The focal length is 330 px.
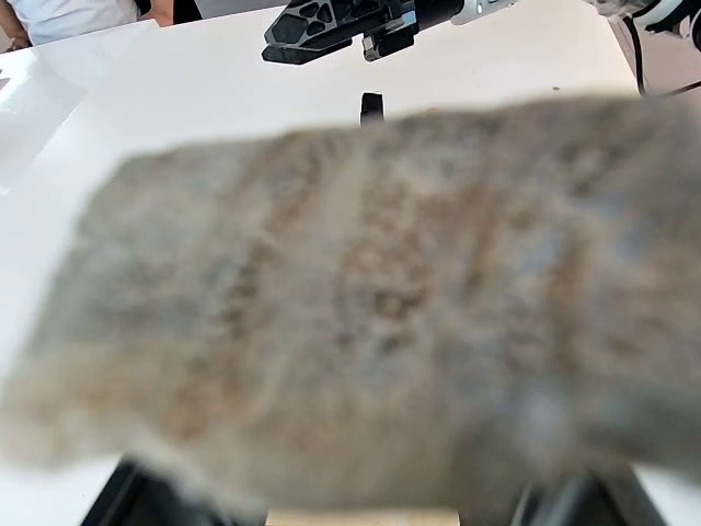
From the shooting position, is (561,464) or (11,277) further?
(11,277)

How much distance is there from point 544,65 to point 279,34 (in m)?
0.300

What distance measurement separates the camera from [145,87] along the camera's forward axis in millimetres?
525

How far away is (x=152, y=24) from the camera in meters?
0.647

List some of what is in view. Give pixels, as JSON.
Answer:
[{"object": "held leg", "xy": [362, 296]}]

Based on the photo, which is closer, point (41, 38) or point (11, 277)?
point (11, 277)

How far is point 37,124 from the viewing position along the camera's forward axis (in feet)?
1.752

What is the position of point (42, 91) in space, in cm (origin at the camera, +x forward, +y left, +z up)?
(59.5, 58.3, 35.1)

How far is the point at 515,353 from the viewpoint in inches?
2.60

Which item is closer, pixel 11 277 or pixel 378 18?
pixel 378 18

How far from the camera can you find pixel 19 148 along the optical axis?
506 mm

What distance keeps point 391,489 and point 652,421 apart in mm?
44

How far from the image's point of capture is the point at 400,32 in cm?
25.3

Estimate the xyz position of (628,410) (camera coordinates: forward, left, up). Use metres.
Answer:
(0.057, -0.045, -0.022)

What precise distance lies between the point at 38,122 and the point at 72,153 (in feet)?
0.535

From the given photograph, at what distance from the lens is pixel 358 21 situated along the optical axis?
9.78 inches

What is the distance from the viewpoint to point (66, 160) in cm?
46.2

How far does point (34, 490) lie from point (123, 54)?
2.306 ft
